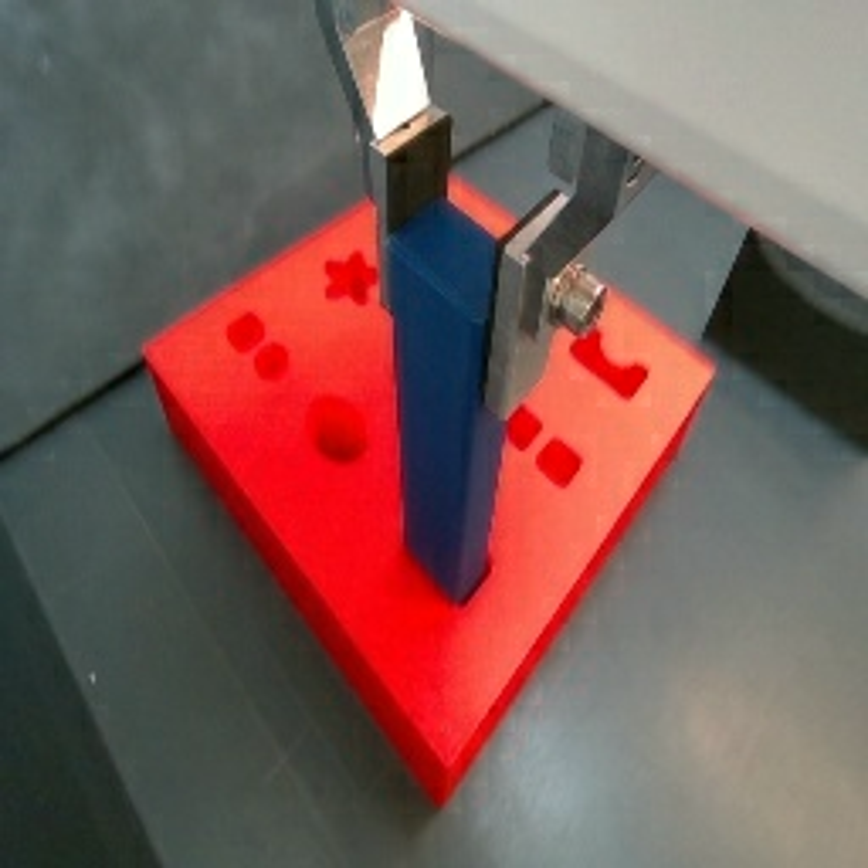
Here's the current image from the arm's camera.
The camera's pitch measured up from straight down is 41 degrees.
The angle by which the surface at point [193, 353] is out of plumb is 88 degrees.
